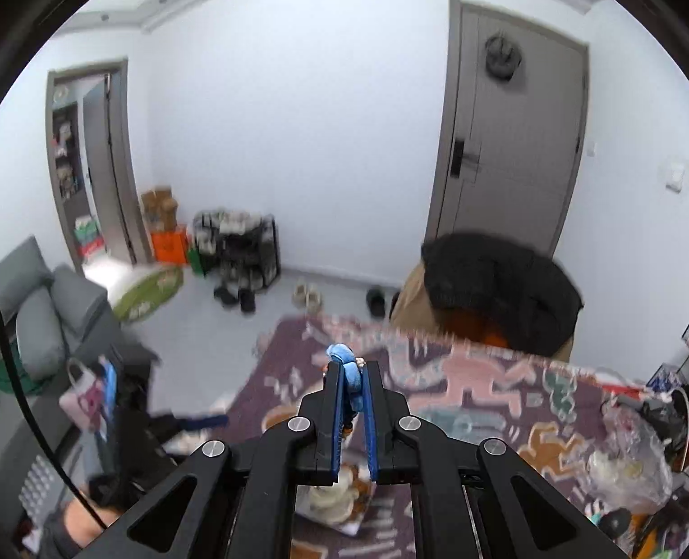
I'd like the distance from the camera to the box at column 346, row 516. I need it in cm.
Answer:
25.2 centimeters
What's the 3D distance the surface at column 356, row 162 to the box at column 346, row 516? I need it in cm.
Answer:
161.8 centimeters
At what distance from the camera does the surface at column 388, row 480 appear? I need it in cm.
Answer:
6.0 centimeters
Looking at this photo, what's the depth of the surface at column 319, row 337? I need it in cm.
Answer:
54.9 centimeters
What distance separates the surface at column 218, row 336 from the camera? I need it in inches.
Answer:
60.5 inches
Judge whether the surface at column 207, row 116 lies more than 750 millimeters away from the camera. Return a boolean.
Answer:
True
